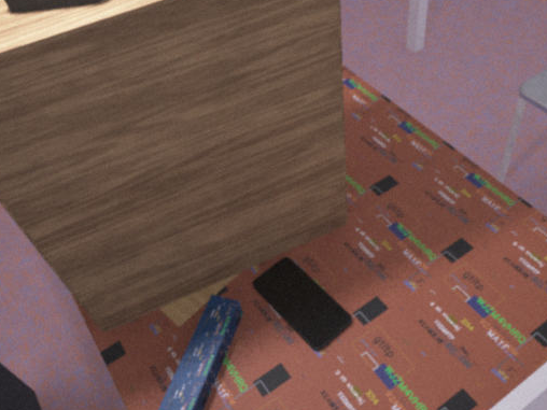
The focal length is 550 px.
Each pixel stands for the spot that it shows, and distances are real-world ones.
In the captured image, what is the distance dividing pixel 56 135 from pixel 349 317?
0.466 meters

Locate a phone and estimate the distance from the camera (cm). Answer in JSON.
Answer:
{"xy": [303, 304], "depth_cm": 82.7}

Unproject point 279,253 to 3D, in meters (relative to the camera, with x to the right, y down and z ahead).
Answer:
(0.010, 0.078, 0.895)

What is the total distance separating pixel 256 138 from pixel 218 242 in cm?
18.8

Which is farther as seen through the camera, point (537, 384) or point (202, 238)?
point (202, 238)

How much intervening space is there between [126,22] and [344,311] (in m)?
0.498

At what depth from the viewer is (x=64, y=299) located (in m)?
2.044

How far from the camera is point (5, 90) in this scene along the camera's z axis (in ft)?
1.724

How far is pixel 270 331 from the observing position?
0.814 m

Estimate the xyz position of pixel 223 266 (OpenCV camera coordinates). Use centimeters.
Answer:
(-7.7, 9.4, 85.6)

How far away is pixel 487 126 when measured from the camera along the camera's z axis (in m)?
2.336

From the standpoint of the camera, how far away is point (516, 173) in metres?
2.153

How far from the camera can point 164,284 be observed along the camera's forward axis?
0.826 meters

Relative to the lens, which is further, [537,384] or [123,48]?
[537,384]

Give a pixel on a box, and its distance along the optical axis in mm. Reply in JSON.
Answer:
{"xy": [194, 378], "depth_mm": 744}

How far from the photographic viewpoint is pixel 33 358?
1.907m

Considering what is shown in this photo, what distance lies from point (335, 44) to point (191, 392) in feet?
1.566

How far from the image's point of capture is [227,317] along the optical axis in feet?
2.606
